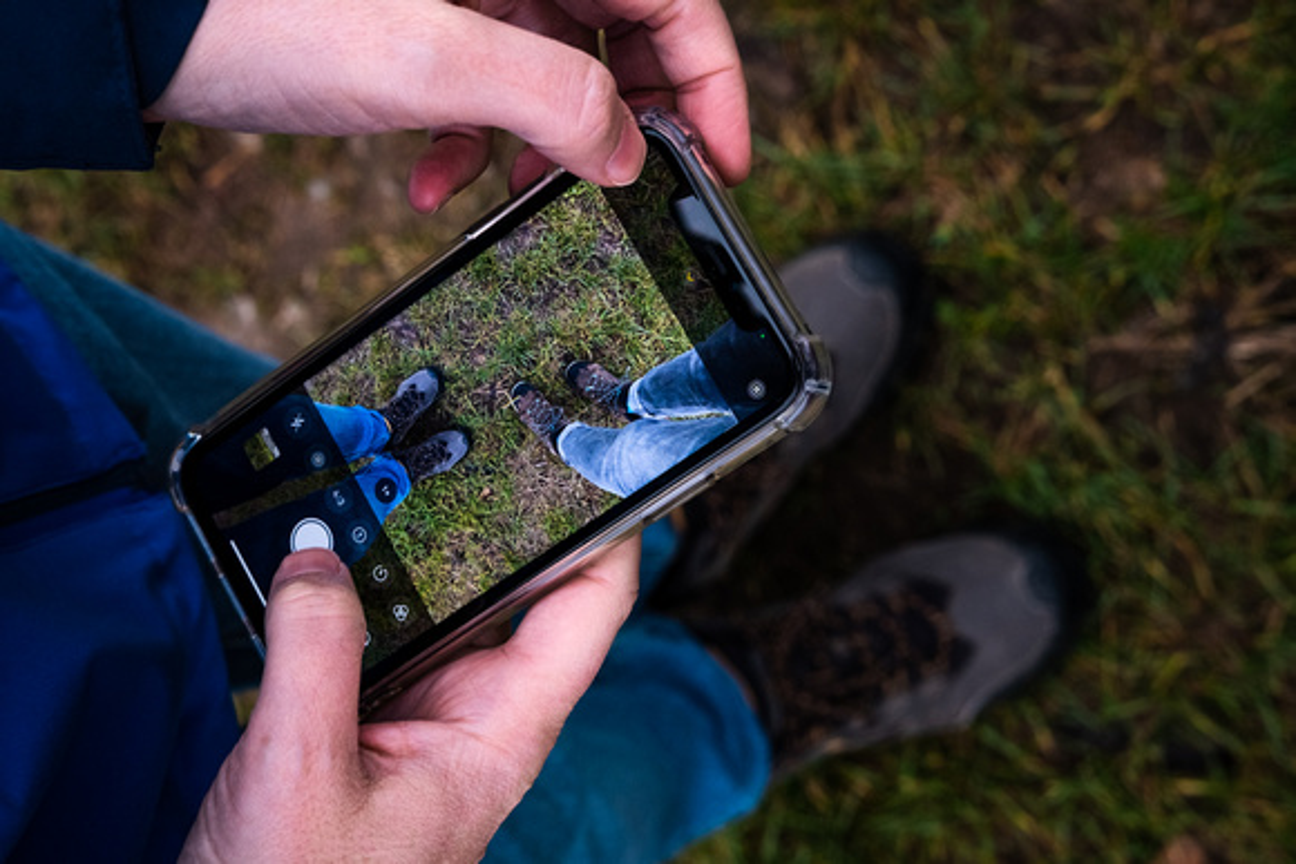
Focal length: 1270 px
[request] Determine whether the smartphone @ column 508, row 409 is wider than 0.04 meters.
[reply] Yes
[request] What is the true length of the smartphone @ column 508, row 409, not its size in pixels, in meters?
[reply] 0.148
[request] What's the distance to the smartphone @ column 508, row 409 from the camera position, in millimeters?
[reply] 299
